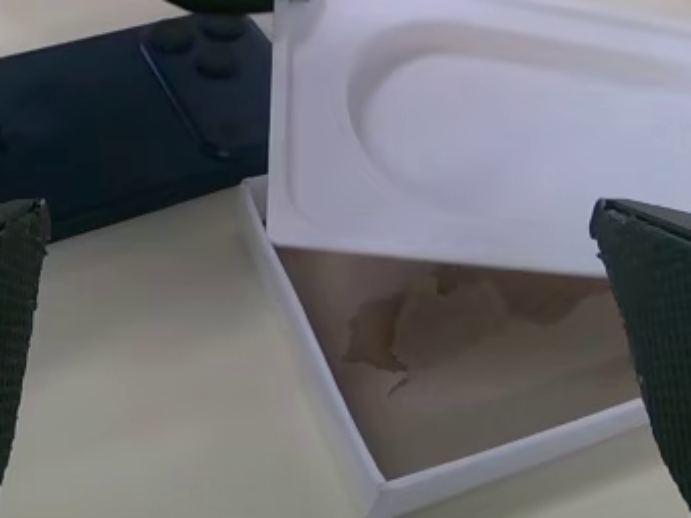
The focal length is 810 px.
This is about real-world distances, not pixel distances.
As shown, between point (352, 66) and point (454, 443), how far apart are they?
3.61 inches

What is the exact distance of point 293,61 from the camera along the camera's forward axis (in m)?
0.19

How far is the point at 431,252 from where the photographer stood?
0.18 m

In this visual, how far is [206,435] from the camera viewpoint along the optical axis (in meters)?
0.18

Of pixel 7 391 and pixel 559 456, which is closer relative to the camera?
pixel 7 391

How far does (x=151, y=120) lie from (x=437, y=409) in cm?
11.5

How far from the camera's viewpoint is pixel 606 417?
18.9cm

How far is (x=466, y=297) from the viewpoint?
0.693ft

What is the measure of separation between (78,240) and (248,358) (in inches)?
2.30

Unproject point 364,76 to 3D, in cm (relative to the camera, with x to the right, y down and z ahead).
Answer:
(0.5, -4.5, 19.5)

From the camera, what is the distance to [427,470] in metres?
0.18

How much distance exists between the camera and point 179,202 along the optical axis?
0.22 meters

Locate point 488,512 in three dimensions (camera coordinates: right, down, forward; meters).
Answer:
(0.030, 0.054, 0.184)

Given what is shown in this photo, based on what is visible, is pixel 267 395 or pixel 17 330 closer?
pixel 17 330

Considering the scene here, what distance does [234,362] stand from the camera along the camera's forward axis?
194 millimetres

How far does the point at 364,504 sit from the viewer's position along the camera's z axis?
7.00 inches

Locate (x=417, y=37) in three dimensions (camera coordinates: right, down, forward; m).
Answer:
(0.018, -0.056, 0.202)

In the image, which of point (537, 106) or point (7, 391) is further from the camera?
point (537, 106)

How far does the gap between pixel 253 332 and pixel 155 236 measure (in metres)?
0.04
